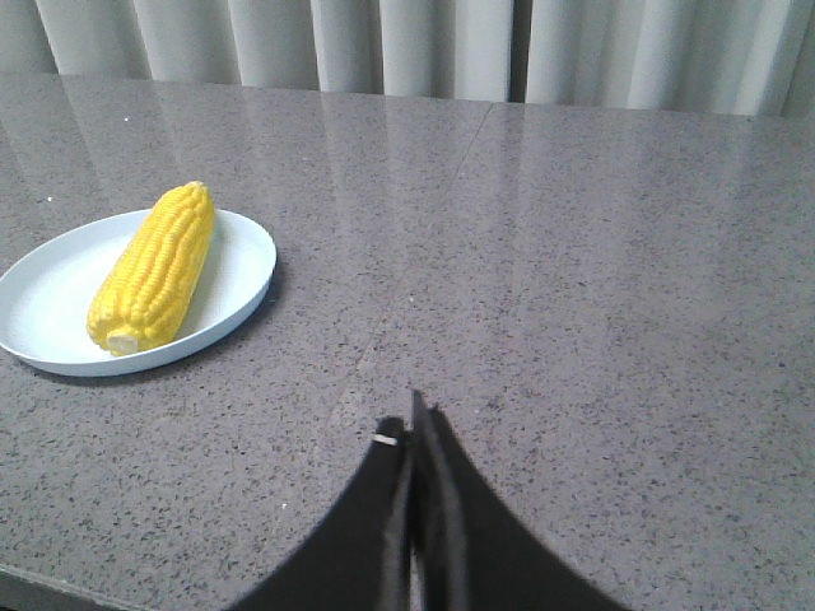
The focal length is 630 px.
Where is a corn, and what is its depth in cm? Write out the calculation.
Pixel: (153, 265)
Endpoints: (125, 248), (194, 291)
Size in the image = sqrt((194 - 125)^2 + (291 - 248)^2) = 81 px
Physical size: about 5.3 cm
Distance from the camera = focal length * physical size / size in the image = 630 * 5.3 / 81 = 41.2 cm
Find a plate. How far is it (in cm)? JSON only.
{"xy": [236, 273], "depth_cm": 45.1}
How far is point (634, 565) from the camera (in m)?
0.266
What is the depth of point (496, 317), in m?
0.407
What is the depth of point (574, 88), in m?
0.738
